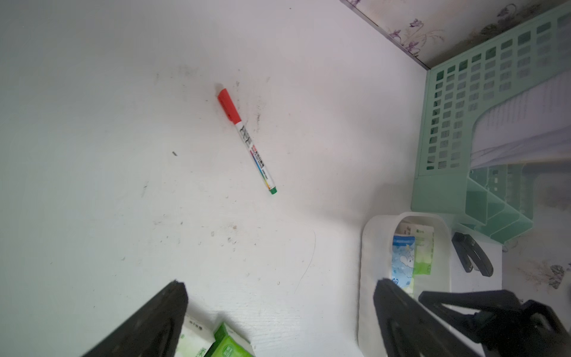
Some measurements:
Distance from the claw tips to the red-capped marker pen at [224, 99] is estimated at 22cm.
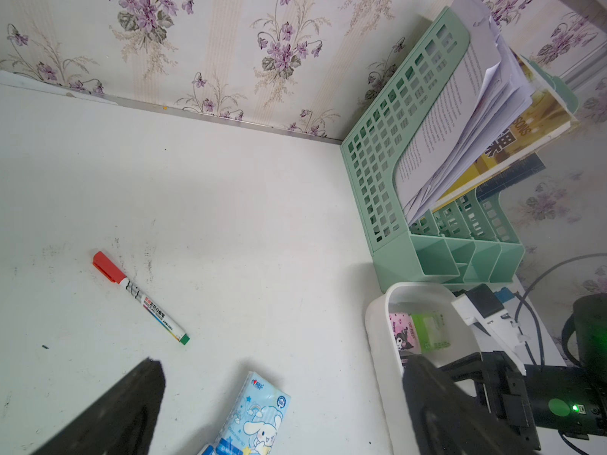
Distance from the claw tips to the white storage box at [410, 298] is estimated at 39cm.
